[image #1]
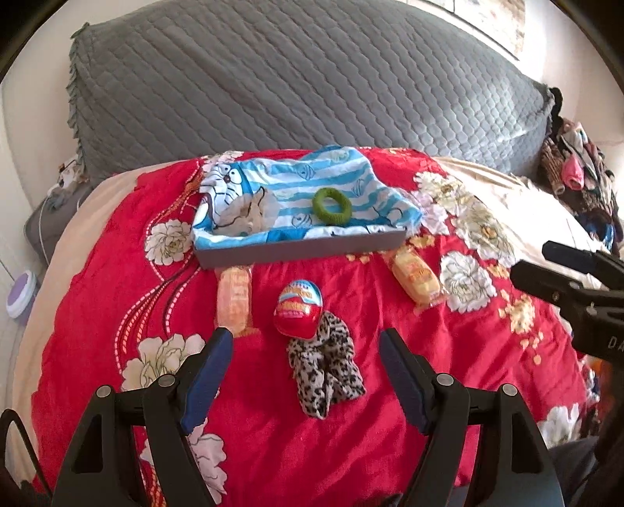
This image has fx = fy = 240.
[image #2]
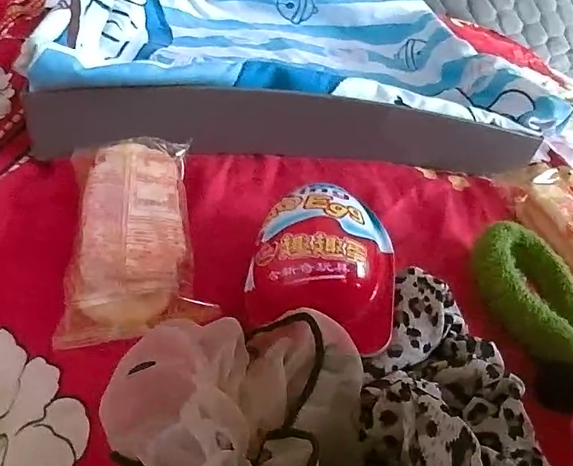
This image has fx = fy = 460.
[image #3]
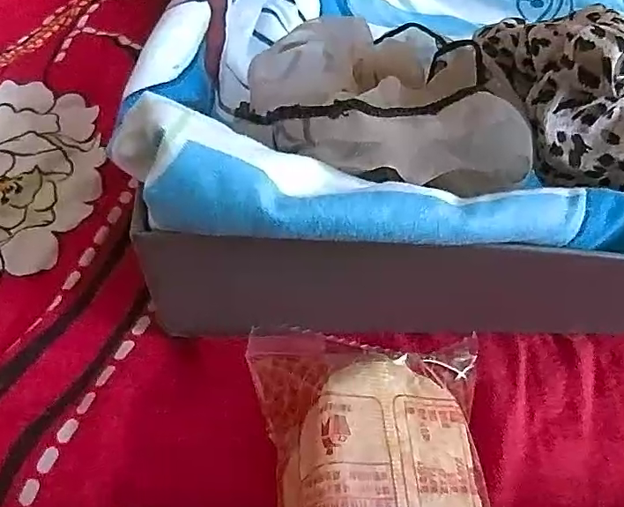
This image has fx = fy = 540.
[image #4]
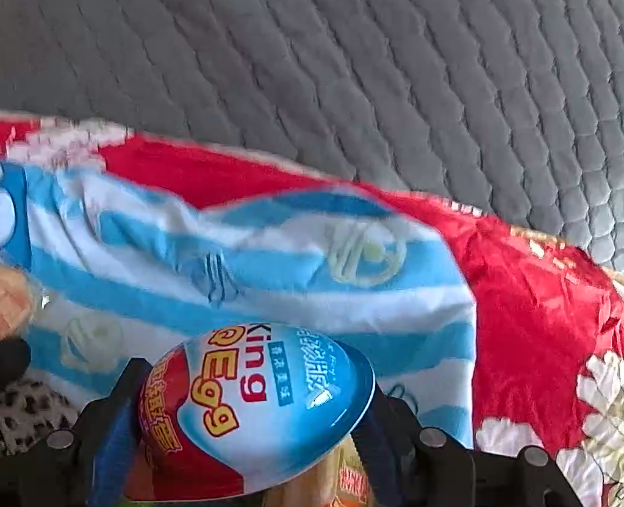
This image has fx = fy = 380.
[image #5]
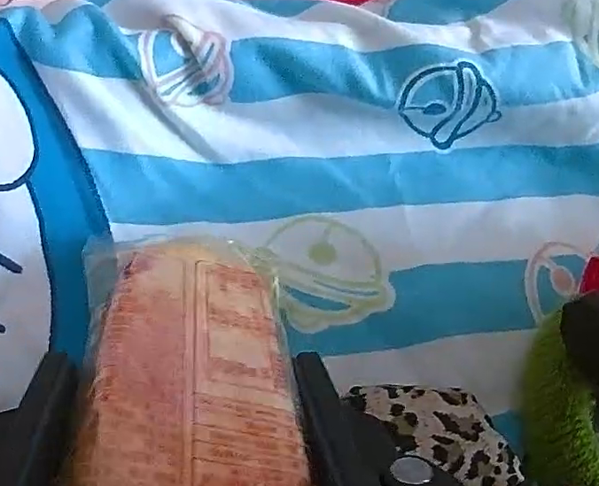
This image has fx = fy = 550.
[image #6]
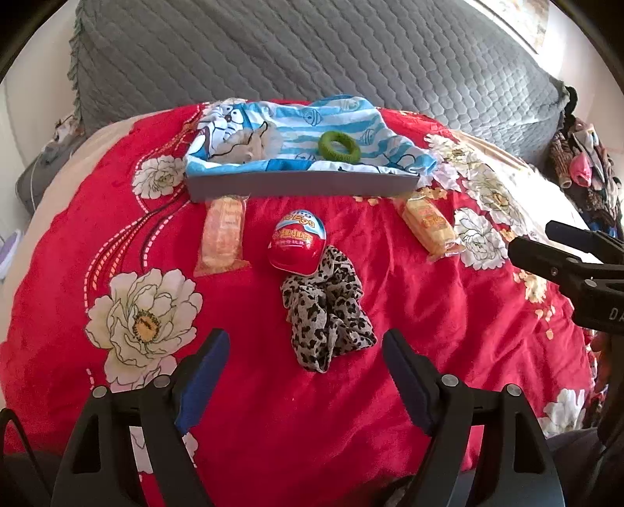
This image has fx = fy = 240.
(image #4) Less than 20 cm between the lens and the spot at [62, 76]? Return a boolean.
false
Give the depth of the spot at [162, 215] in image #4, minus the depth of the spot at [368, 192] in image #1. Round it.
-22 cm
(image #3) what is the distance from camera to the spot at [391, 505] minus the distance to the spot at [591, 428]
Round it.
approx. -4 cm
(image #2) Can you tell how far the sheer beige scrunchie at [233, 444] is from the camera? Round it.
approx. 8 cm
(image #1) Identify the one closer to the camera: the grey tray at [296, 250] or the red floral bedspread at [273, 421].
the red floral bedspread
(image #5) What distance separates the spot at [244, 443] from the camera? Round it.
approx. 9 cm
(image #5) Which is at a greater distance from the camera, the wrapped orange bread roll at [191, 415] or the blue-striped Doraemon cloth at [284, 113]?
the blue-striped Doraemon cloth
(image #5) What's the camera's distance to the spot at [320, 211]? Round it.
approx. 16 cm
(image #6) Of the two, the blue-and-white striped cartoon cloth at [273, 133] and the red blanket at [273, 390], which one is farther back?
the blue-and-white striped cartoon cloth
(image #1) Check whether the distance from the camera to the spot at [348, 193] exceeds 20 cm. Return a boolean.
true
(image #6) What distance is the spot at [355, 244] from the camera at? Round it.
approx. 24 cm
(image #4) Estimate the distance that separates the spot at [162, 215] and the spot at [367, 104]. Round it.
approx. 27 cm
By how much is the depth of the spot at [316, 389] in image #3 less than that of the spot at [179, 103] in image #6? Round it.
37 cm
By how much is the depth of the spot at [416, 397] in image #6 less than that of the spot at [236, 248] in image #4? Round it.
11 cm
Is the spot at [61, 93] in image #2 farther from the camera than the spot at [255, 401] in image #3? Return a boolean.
true
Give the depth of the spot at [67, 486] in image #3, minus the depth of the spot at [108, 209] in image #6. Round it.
-13 cm
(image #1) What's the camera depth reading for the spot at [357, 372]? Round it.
approx. 21 cm
